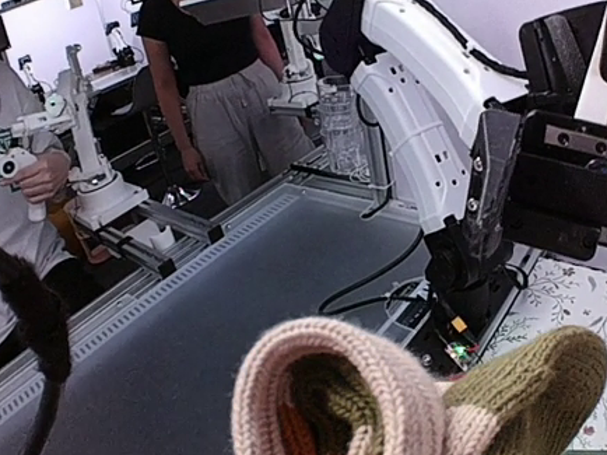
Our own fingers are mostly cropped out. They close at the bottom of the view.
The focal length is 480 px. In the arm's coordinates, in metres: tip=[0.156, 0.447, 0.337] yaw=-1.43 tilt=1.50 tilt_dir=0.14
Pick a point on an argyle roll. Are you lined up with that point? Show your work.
Argyle roll: at (361, 451)
Spot straight below the gripper: (365, 451)
Gap right in the image ≈ 0.002 m
Gap up in the image ≈ -0.019 m
Image right, in the arm's axes = (cos(yaw), sin(yaw)) = (cos(-1.43), sin(-1.43)) = (0.140, -0.990)
Image up, in the arm's axes = (-sin(yaw), cos(yaw)) = (0.990, 0.140)
Move = gap right · image right + gap up · image up = 0.002 · (0.140, -0.990) + (-0.019) · (0.990, 0.140) = (-0.019, -0.005) m
New position = tip + move = (0.156, 0.447) + (-0.019, -0.005) = (0.137, 0.442) m
Distance to move = √((-0.019)² + (-0.005)²) = 0.01965 m
Lined up (within 0.02 m)? 0.01965 < 0.02, so yes
